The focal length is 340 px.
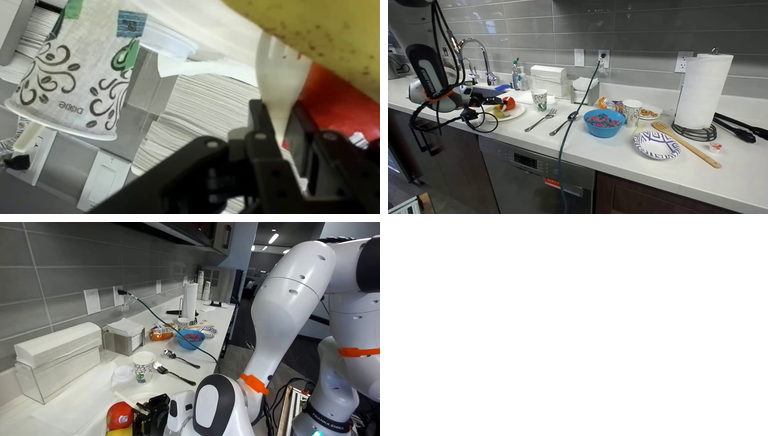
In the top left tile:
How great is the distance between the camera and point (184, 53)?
1.211 feet

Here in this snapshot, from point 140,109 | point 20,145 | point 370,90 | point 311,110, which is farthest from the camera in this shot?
point 140,109

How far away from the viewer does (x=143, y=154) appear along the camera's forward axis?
50.5 cm

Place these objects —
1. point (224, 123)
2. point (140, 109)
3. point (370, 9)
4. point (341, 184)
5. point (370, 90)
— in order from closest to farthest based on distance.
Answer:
point (341, 184) < point (370, 9) < point (370, 90) < point (224, 123) < point (140, 109)

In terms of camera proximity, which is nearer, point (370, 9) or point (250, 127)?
point (370, 9)

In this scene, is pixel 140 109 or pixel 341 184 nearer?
pixel 341 184

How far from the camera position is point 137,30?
28.0 centimetres

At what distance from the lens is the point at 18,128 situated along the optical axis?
0.66 m

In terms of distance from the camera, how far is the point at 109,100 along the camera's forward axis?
0.27m

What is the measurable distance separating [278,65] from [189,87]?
0.36m

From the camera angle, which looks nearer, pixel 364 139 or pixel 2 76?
pixel 364 139

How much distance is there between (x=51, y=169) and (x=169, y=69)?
38.9 cm

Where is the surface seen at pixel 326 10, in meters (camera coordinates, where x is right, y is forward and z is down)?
(0.054, 0.127, -0.038)

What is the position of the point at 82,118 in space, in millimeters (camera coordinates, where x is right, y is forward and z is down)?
(-79, 257, 8)

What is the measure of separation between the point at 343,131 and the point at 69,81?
190mm

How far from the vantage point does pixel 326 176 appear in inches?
4.35

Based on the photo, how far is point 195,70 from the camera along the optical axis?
16.90 inches

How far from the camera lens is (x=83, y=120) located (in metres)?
0.26

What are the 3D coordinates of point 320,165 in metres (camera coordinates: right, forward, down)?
(0.046, 0.116, 0.021)

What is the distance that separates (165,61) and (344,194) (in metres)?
0.34

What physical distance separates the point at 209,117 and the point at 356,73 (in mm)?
366

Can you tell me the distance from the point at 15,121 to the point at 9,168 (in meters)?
0.09

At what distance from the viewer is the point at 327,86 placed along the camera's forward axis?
0.545 feet
